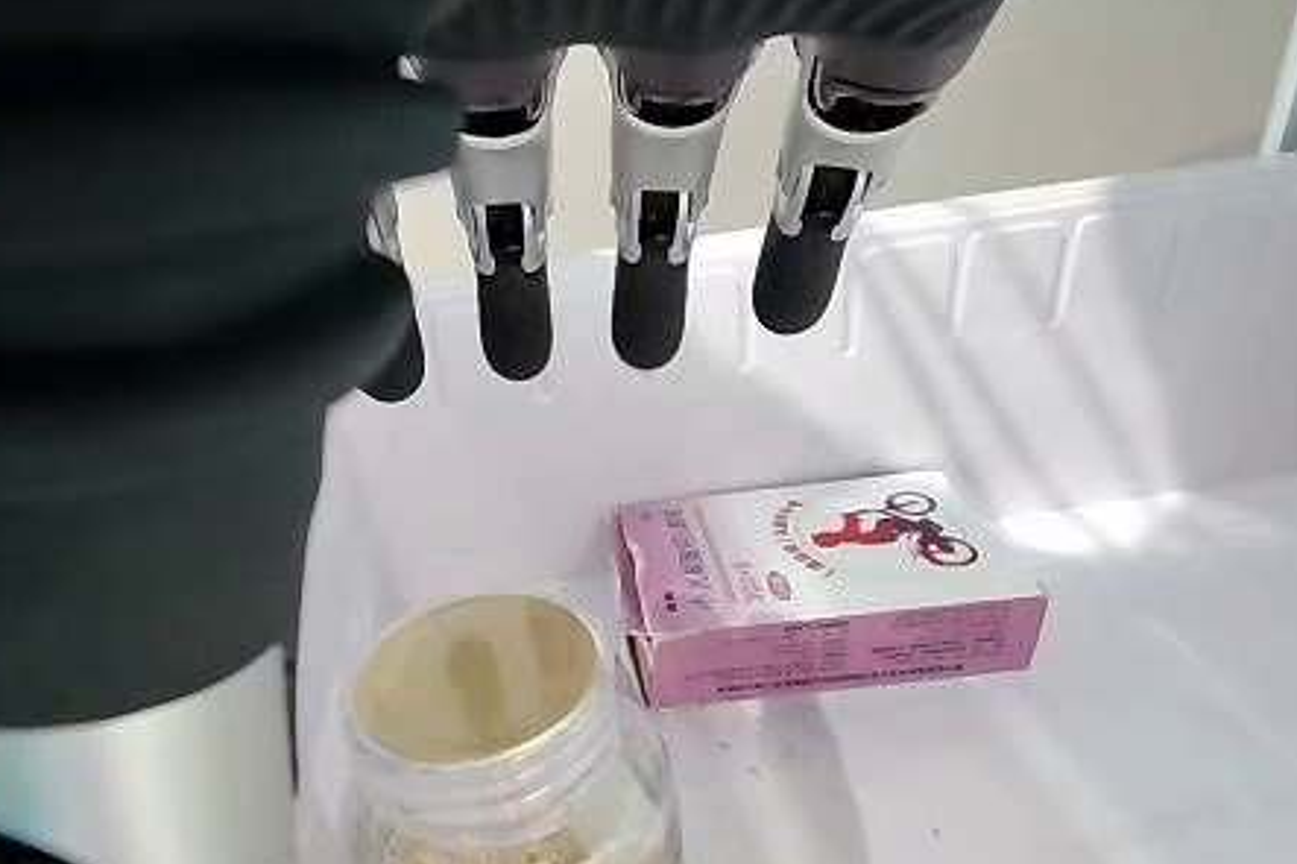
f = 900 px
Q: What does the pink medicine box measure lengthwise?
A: Roughly 111 mm at its longest.
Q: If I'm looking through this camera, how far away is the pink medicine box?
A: About 251 mm from the camera.
